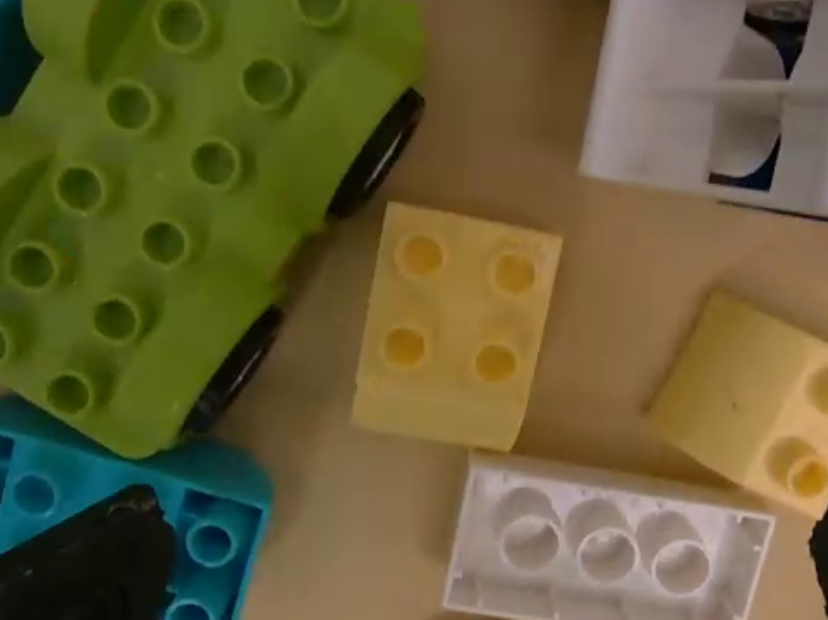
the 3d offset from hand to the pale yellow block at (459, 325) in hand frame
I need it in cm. 0.5 cm to the left / 1.2 cm up / 3.6 cm forward
